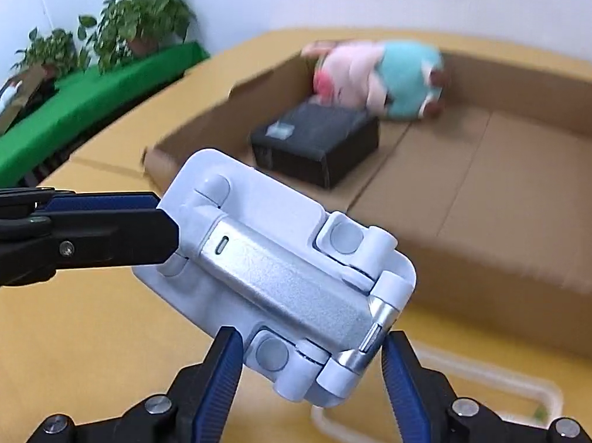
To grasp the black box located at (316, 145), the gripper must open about twelve centimetres.
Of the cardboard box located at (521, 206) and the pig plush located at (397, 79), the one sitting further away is the pig plush.
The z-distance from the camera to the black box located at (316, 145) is thirty-three centimetres.
